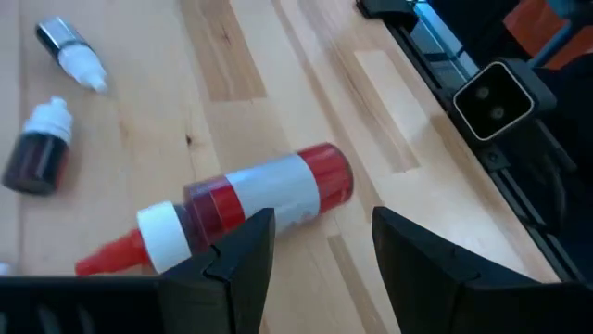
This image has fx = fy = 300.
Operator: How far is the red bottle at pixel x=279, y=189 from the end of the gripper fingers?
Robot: 3.3 centimeters
